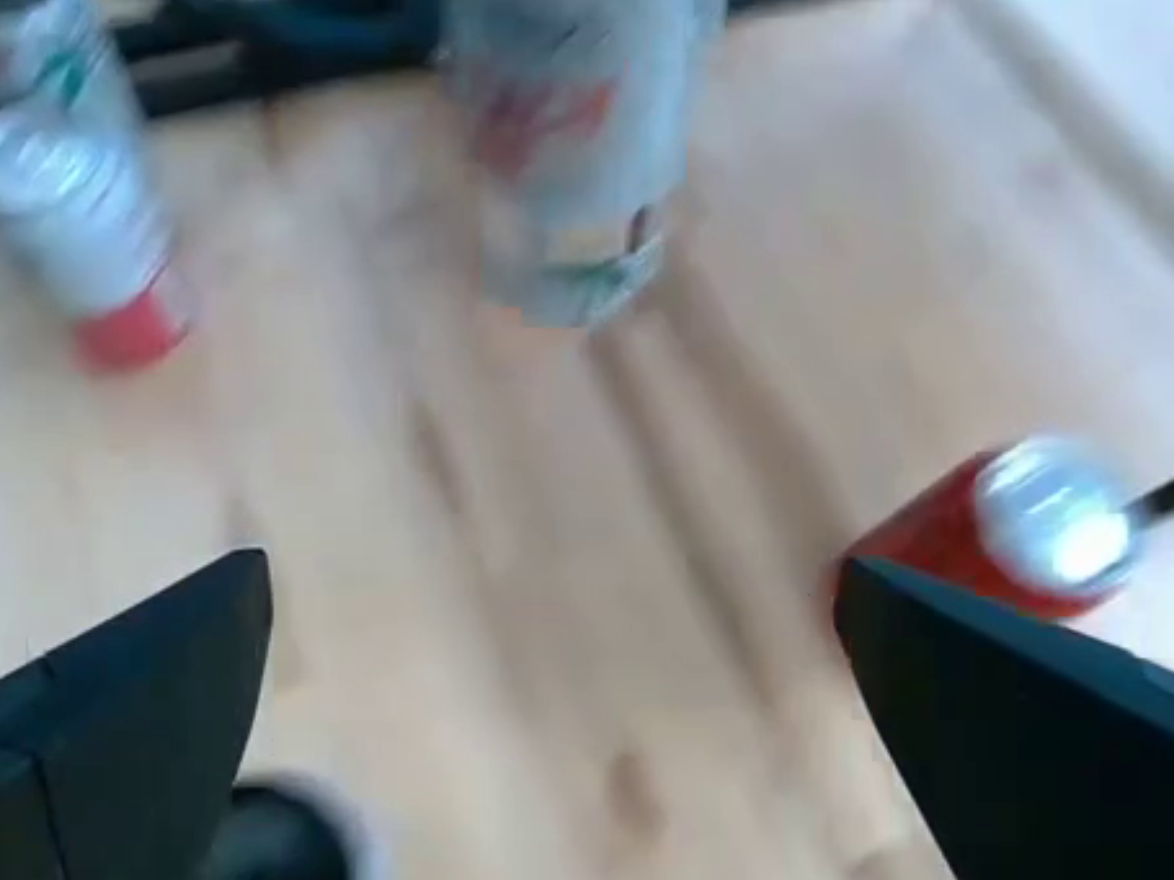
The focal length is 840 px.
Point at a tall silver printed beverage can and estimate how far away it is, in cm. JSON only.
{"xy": [58, 184], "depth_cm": 33.1}
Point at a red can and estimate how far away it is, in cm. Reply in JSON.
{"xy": [1015, 530], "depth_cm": 28.1}
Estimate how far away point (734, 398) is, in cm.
44.3
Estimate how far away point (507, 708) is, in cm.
36.8
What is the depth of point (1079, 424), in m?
0.446
